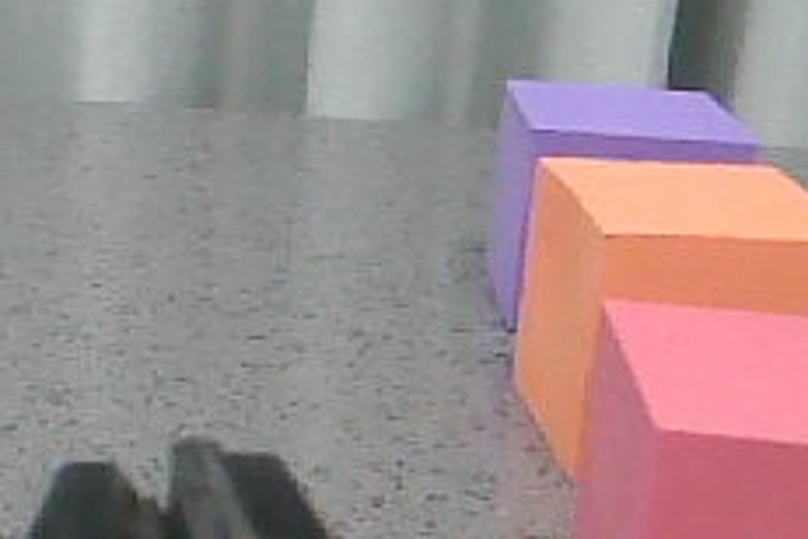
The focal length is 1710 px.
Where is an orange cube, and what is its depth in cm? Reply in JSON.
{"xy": [743, 239], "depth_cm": 37.8}
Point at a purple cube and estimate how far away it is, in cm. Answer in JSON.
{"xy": [613, 120], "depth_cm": 48.4}
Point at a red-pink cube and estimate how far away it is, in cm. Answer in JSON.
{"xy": [806, 505], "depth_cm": 27.9}
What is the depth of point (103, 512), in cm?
11.0
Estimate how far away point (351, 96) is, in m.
0.71
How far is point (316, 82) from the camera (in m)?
0.72
